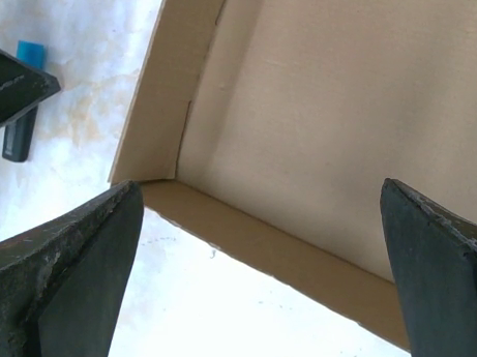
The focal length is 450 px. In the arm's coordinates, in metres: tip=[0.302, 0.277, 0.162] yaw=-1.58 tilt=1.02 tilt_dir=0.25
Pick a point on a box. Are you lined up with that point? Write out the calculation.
Box: at (436, 31)
Spot straight below the gripper: (354, 181)
Offset right in the image ~ 0.052 m
Offset up in the image ~ 0.089 m
Image right, in the arm's axes = (cos(yaw), sin(yaw)) = (cos(-1.58), sin(-1.58)) = (-0.009, -1.000)
Image up, in the arm's axes = (-sin(yaw), cos(yaw)) = (1.000, -0.009)
Move = offset right * image right + offset up * image up = 0.052 * (-0.009, -1.000) + 0.089 * (1.000, -0.009) = (0.089, -0.053) m
New position = tip + move = (0.302, 0.277) + (0.089, -0.053) = (0.391, 0.224) m
Length of the move = sqrt(0.089**2 + (-0.053)**2) = 0.104 m
Lined up (within 0.02 m)? 0.104 >= 0.02, so no
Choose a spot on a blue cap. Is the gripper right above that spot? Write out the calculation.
Blue cap: at (30, 51)
Spot straight below the gripper: (354, 181)
Offset right in the image ~ -0.271 m
Offset up in the image ~ 0.108 m
Image right, in the arm's axes = (cos(yaw), sin(yaw)) = (cos(-1.58), sin(-1.58)) = (-0.009, -1.000)
Image up, in the arm's axes = (-sin(yaw), cos(yaw)) = (1.000, -0.009)
Move = offset right * image right + offset up * image up = -0.271 * (-0.009, -1.000) + 0.108 * (1.000, -0.009) = (0.110, 0.270) m
New position = tip + move = (0.302, 0.277) + (0.110, 0.270) = (0.412, 0.547) m
Length of the move = sqrt(0.110**2 + 0.270**2) = 0.292 m
Lined up (within 0.02 m)? 0.292 >= 0.02, so no
